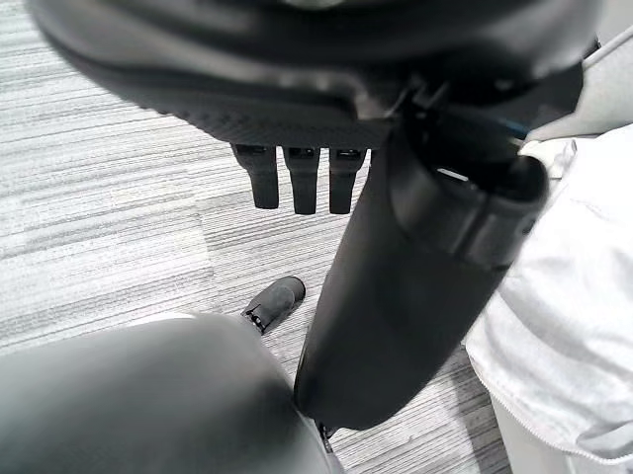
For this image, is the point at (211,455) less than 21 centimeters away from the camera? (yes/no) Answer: Yes
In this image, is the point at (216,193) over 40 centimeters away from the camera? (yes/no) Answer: Yes
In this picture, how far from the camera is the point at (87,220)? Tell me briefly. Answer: Roughly 54 centimeters from the viewpoint.
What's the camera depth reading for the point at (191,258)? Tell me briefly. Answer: The point at (191,258) sits about 56 centimeters away.
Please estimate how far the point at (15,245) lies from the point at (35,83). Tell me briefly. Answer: Around 31 centimeters.
